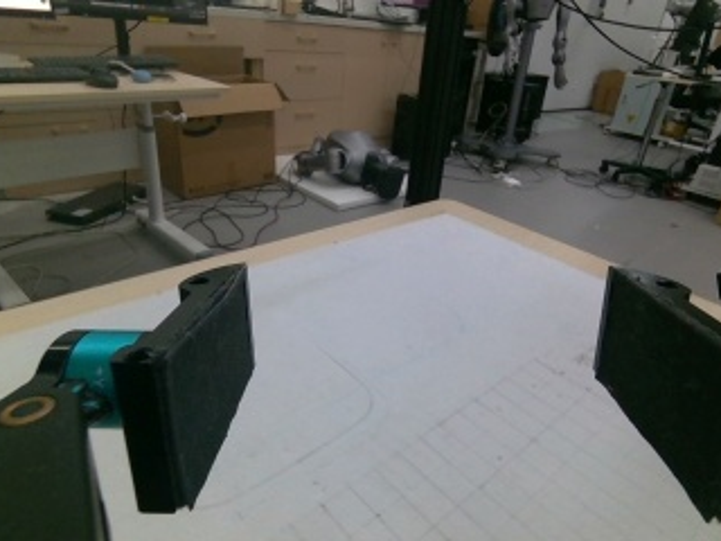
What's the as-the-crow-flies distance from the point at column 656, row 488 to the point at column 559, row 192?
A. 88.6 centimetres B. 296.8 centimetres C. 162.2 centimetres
B. 296.8 centimetres
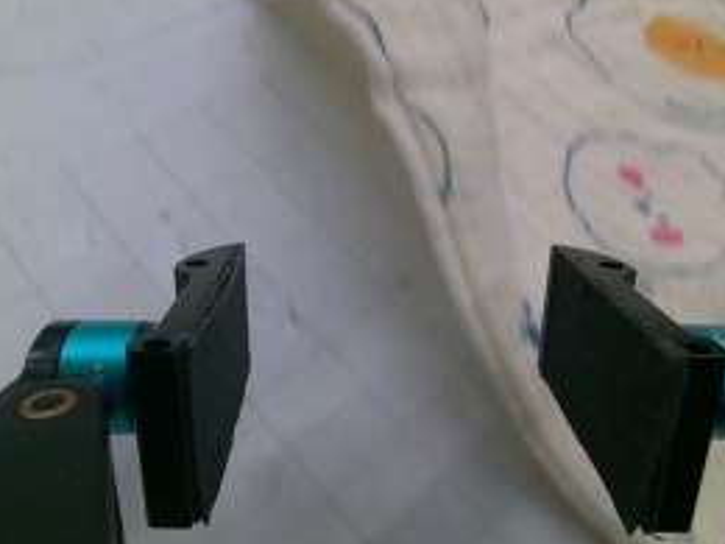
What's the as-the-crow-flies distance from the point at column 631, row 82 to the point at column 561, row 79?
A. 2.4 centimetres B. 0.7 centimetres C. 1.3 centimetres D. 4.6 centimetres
A. 2.4 centimetres
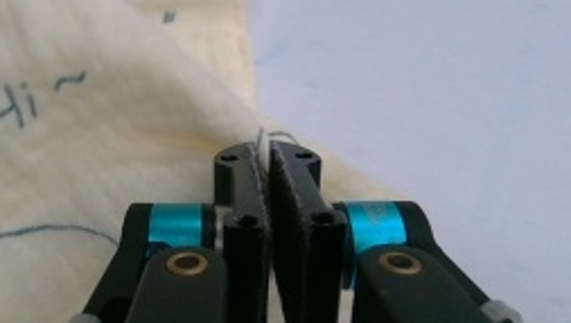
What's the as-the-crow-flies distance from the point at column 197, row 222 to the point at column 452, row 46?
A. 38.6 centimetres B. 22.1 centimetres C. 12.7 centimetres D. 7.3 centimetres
C. 12.7 centimetres
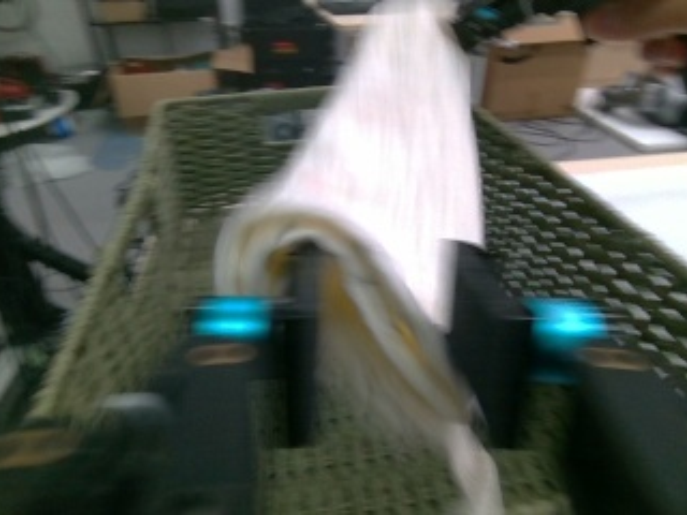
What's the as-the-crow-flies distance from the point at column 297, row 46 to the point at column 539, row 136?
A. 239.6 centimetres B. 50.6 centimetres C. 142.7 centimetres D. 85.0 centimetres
C. 142.7 centimetres
